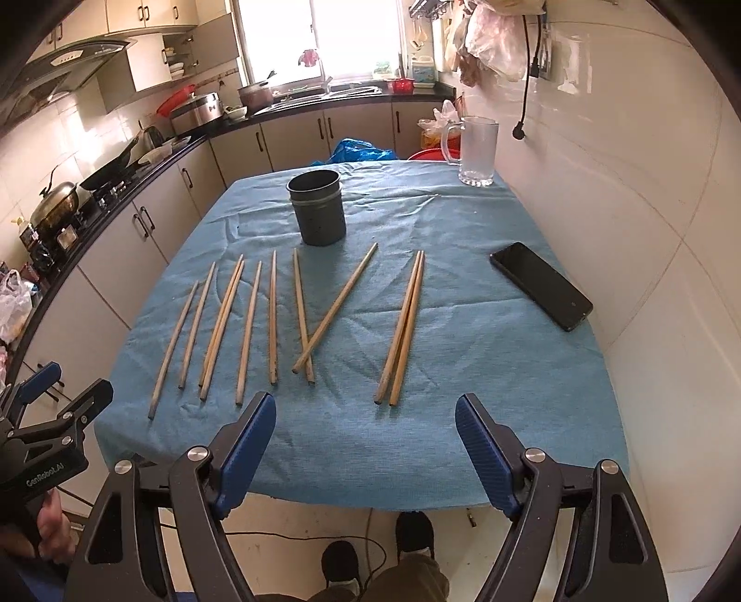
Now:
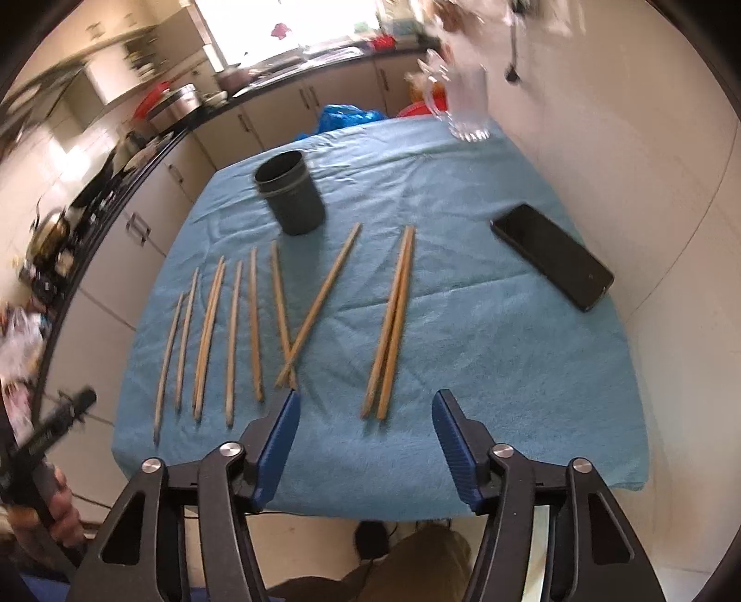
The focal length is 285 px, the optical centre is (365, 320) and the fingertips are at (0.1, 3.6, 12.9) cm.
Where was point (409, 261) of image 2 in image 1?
[420, 278]
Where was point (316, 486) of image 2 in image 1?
[326, 465]
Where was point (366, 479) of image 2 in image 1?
[377, 458]
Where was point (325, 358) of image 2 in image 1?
[341, 351]
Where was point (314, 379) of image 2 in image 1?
[329, 368]
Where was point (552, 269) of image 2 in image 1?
[540, 296]
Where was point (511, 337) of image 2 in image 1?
[504, 346]
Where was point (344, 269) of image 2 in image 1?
[361, 279]
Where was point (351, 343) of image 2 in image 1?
[366, 340]
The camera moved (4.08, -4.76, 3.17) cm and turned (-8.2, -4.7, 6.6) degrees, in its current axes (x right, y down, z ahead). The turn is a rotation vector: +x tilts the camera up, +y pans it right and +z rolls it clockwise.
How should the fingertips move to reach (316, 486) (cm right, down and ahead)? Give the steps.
In image 1: (326, 465)
Lens distortion: too large to triangulate
Depth by eye ≈ 21.9 cm
Right of the camera ≈ -4.4 cm
Down from the camera ≈ 14.8 cm
From the fingertips = (right, down, depth) - fingertips = (-4.4, 14.8, 21.9) - (0.1, 3.6, 12.9) = (-4.5, 11.2, 9.0) cm
Would closing now pinch that exact spot? no
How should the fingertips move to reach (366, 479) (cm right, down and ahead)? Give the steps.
In image 1: (377, 458)
Lens distortion: too large to triangulate
Depth by eye ≈ 21.5 cm
Right of the camera ≈ 0.1 cm
Down from the camera ≈ 13.5 cm
From the fingertips = (right, down, depth) - fingertips = (0.1, 13.5, 21.5) - (0.1, 3.6, 12.9) = (0.0, 9.9, 8.6) cm
Would closing now pinch that exact spot? no
